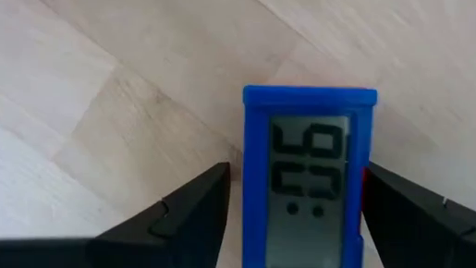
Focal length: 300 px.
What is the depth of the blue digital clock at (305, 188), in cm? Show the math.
Actual size: about 3.6 cm
Opposite edges: (243, 188), (361, 189)
Size in pixels = sqrt((361 - 243)^2 + (189 - 188)^2) = 118 px
Depth = focal length * actual size / size in pixels = 300 * 3.6 / 118 = 9.2 cm
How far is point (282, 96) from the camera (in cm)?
8.9
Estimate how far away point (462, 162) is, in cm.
11.2
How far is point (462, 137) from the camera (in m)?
0.111
